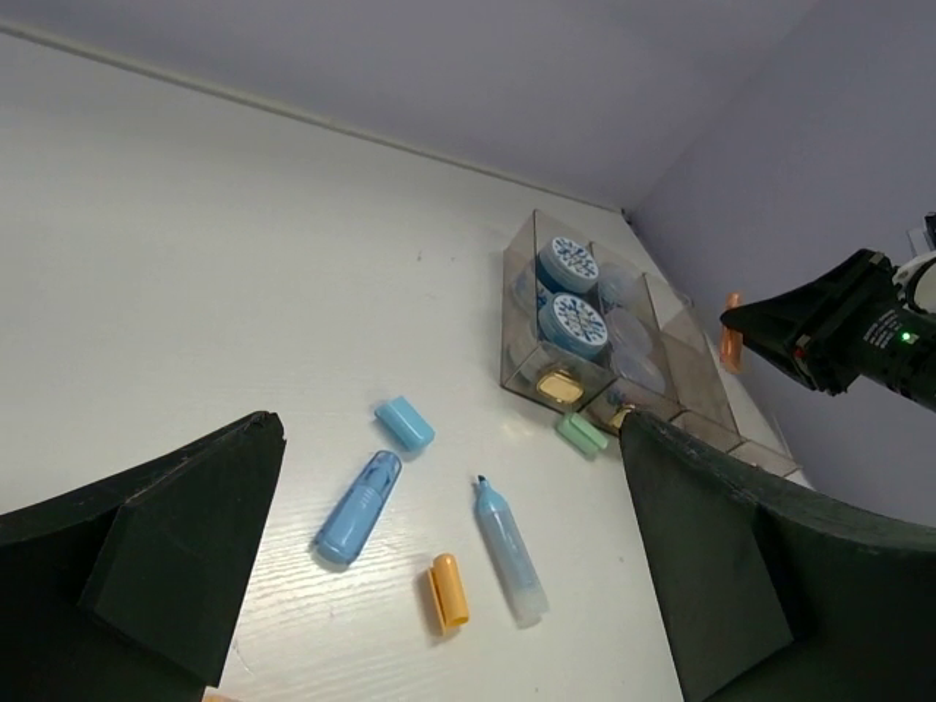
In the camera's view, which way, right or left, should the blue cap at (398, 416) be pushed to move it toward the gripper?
right

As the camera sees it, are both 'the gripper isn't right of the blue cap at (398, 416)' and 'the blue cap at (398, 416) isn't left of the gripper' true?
no

